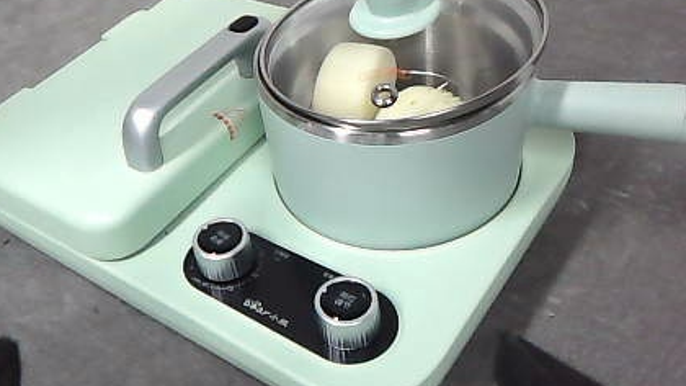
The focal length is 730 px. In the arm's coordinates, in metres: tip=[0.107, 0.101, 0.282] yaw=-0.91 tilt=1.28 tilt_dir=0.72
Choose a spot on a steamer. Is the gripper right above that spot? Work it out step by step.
Steamer: at (399, 161)
Where the gripper would land: below the picture
Gap right in the picture ~ 0.047 m
Gap up in the picture ~ 0.220 m
Picture right, in the arm's axes = (cos(yaw), sin(yaw)) = (cos(-0.91), sin(-0.91)) = (0.614, -0.790)
Picture up, in the arm's axes = (-sin(yaw), cos(yaw)) = (0.790, 0.614)
Move = gap right * picture right + gap up * picture up = 0.047 * (0.614, -0.790) + 0.220 * (0.790, 0.614) = (0.203, 0.098) m
Goal = tip + move = (0.107, 0.101) + (0.203, 0.098) = (0.310, 0.199) m
Length of the move = sqrt(0.203**2 + 0.098**2) = 0.225 m
Lined up (within 0.02 m)? 0.225 >= 0.02, so no
